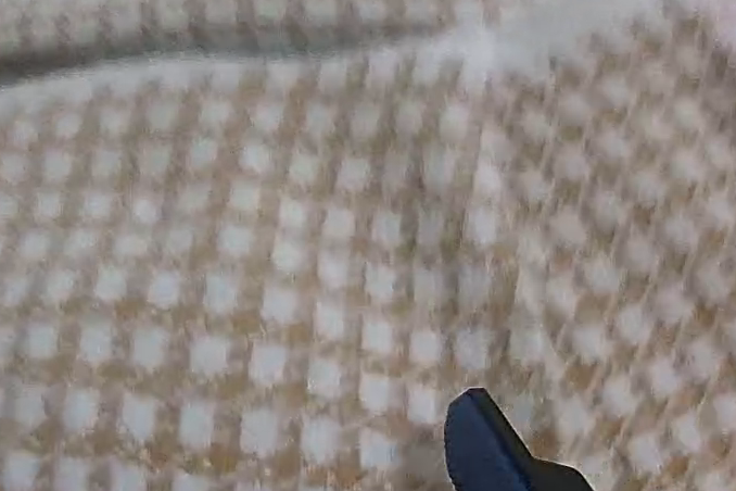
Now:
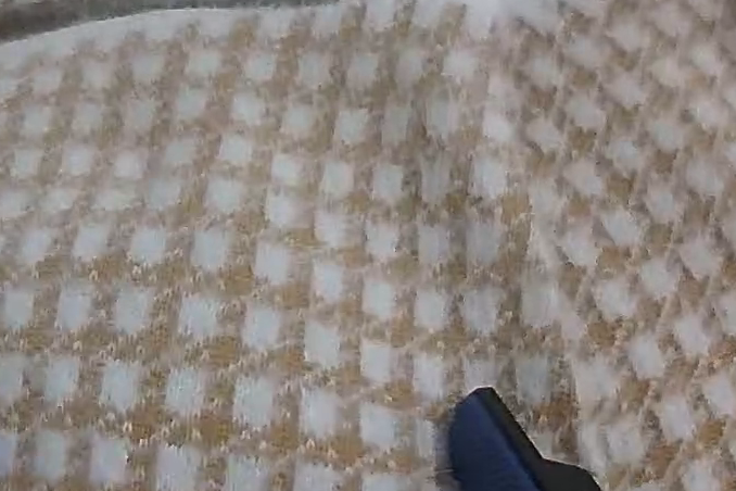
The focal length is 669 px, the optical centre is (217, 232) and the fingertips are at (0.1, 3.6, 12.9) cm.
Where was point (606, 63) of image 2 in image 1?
[594, 118]
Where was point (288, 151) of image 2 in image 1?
[294, 198]
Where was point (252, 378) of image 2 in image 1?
[258, 410]
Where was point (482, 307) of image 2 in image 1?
[473, 346]
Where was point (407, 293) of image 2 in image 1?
[404, 332]
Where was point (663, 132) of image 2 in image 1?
[644, 186]
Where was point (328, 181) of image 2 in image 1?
[331, 227]
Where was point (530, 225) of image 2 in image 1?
[517, 271]
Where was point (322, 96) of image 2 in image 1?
[327, 146]
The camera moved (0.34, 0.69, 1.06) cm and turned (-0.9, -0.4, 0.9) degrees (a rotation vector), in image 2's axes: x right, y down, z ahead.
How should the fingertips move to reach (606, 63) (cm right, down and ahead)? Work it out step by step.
In image 1: (594, 118)
Lens distortion: too large to triangulate
Estimated depth ≈ 12.9 cm
Right of the camera ≈ 8.8 cm
Down from the camera ≈ -3.8 cm
From the fingertips = (right, down, depth) - fingertips = (8.8, -3.8, 12.9) - (0.1, 3.6, 12.9) = (8.7, -7.4, 0.0) cm
Would closing now pinch that exact spot? no
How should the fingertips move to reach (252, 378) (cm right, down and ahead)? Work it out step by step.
In image 1: (258, 410)
Lens distortion: too large to triangulate
Estimated depth ≈ 11.1 cm
Right of the camera = (x - centre x) · depth / focal length = (252 - 217) · 11.1 / 669 = 0.6 cm
Down from the camera = (y - centre y) · depth / focal length = (378 - 232) · 11.1 / 669 = 2.4 cm
From the fingertips = (right, down, depth) - fingertips = (0.6, 2.4, 11.1) - (0.1, 3.6, 12.9) = (0.5, -1.2, -1.8) cm
Would closing now pinch that exact spot? maybe
